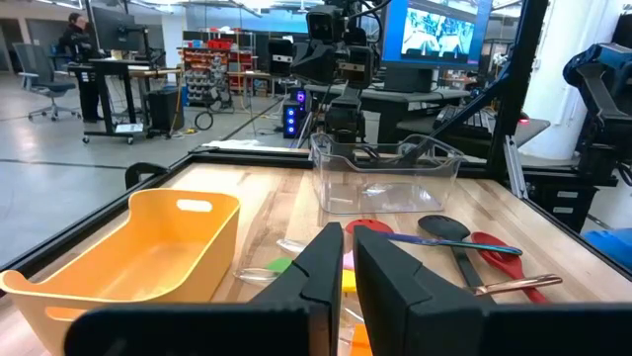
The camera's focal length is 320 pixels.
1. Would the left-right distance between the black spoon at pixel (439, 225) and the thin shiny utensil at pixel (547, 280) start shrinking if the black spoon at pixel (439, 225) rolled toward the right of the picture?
yes
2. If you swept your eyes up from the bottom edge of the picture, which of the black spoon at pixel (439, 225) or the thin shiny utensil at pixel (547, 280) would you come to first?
the thin shiny utensil
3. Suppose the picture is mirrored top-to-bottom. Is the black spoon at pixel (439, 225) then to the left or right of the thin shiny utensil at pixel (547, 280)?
left
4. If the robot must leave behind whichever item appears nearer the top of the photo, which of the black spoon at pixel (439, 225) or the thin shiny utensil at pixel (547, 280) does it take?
the thin shiny utensil
